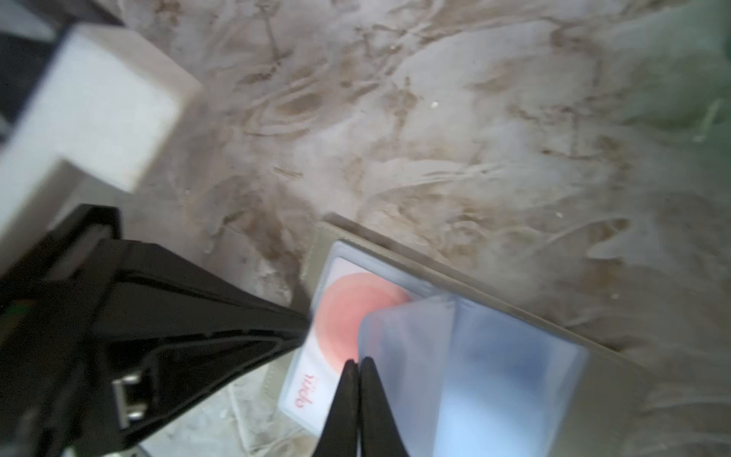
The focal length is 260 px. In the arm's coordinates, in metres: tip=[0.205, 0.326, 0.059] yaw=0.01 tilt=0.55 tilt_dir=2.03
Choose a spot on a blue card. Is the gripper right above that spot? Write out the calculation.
Blue card: pixel (497, 376)
Going straight down, the gripper lands at: (374, 337)
Gap right in the picture ≈ 0.057 m
Gap up in the picture ≈ -0.015 m
Picture right, in the arm's axes = (cos(yaw), sin(yaw)) = (cos(0.01), sin(0.01)) = (1.000, 0.010)
Picture up, in the arm's axes = (-sin(yaw), cos(yaw)) = (-0.010, 1.000)
Move = gap right × picture right + gap up × picture up = 0.057 × (1.000, 0.010) + (-0.015) × (-0.010, 1.000) = (0.057, -0.014) m
Target = tip + move = (0.205, 0.326) + (0.057, -0.014) = (0.262, 0.312) m
Distance to move = √(0.057² + (-0.014)²) = 0.059 m
Lined up (within 0.02 m)? 0.059 ≥ 0.02, so no
